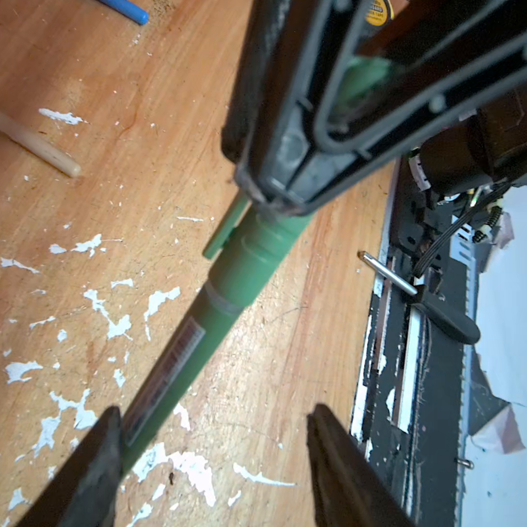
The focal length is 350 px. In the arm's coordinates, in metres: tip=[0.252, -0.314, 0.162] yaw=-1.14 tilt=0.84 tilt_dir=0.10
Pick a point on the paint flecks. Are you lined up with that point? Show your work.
Paint flecks: at (120, 326)
Going straight down, the gripper lands at: (132, 379)
Gap right in the picture ≈ -0.010 m
Gap up in the picture ≈ 0.031 m
Picture right, in the arm's axes = (cos(yaw), sin(yaw)) = (cos(-1.14), sin(-1.14)) = (0.418, -0.909)
Picture up, in the arm's axes = (-sin(yaw), cos(yaw)) = (0.909, 0.418)
Move = gap right × picture right + gap up × picture up = -0.010 × (0.418, -0.909) + 0.031 × (0.909, 0.418) = (0.024, 0.022) m
Goal = tip + move = (0.252, -0.314) + (0.024, 0.022) = (0.276, -0.292) m
Length of the move = √(0.024² + 0.022²) = 0.033 m
Lined up (within 0.02 m)? 0.033 ≥ 0.02, so no
